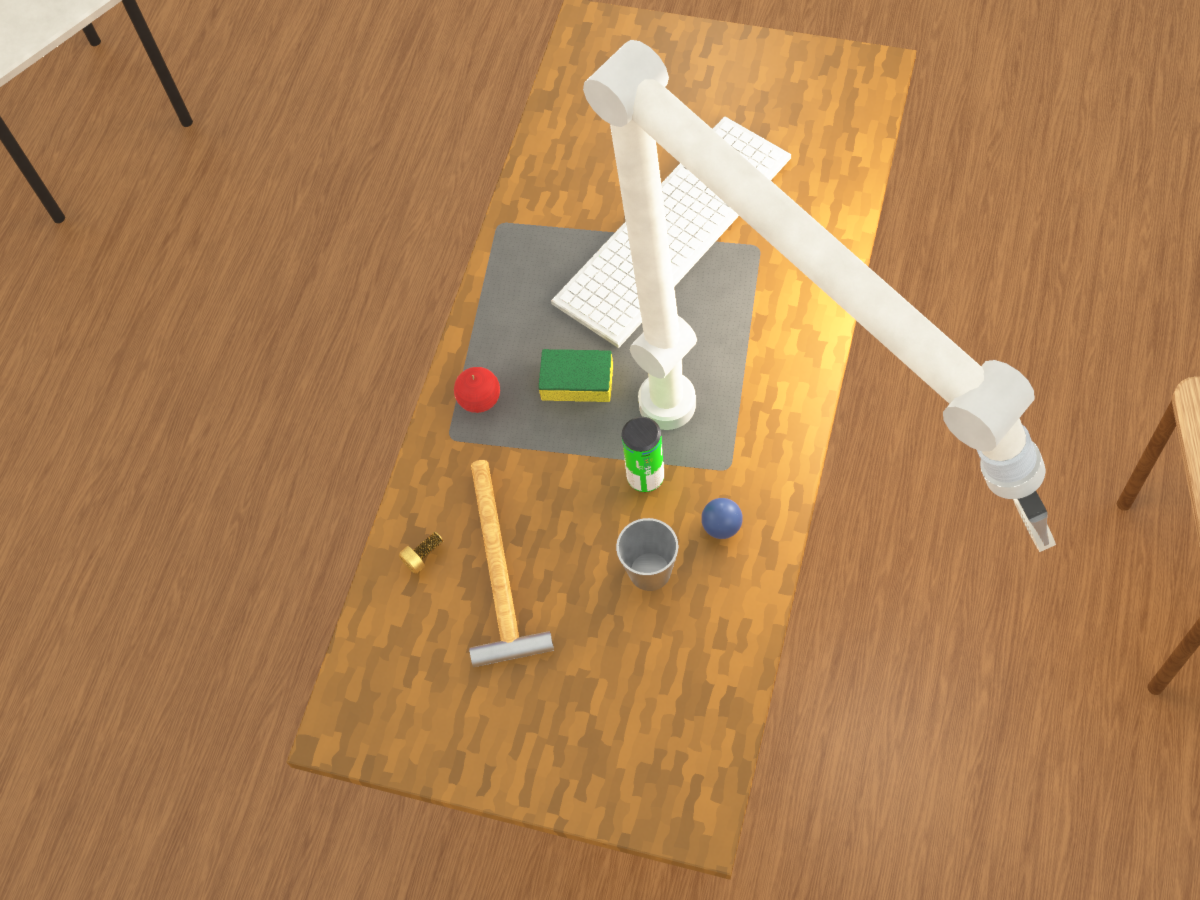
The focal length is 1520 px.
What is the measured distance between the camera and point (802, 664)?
2918 millimetres

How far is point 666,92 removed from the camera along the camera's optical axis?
159.5cm

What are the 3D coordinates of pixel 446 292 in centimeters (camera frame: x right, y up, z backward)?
(-34.0, 34.9, -337.1)

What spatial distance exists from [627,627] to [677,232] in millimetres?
639

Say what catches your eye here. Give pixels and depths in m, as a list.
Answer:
- can [643,454]: 2.040 m
- bolt [419,552]: 2.101 m

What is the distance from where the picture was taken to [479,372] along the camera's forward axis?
218.8cm

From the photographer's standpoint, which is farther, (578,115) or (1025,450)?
(578,115)

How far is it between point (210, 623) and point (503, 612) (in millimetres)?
1194

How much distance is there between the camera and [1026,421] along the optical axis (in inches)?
122.93

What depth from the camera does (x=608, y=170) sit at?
7.916 ft

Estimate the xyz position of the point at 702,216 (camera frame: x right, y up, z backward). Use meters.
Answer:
(0.158, 0.360, -2.341)

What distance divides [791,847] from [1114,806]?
1.932ft

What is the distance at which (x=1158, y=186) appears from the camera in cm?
336.5

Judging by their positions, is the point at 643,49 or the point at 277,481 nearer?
the point at 643,49

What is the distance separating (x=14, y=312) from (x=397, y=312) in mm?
877

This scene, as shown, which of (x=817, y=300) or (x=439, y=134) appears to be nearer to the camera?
(x=817, y=300)

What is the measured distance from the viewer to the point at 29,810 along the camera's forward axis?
2895mm

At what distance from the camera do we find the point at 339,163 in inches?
140.11
